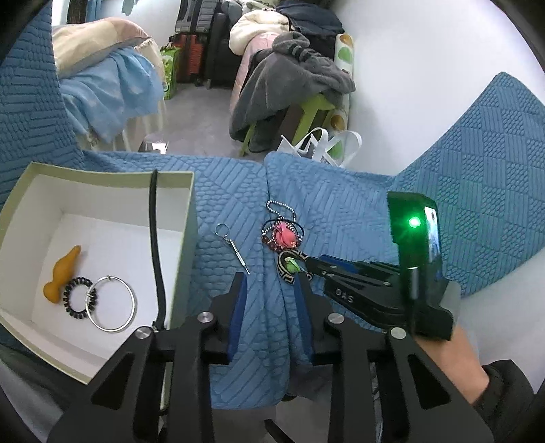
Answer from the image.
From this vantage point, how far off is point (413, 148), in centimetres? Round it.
51 cm
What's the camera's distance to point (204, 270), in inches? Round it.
9 in
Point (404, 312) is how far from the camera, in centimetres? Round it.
11 cm
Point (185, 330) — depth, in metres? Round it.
0.07 m
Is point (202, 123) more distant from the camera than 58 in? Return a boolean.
false
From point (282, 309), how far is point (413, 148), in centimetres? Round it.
61 cm
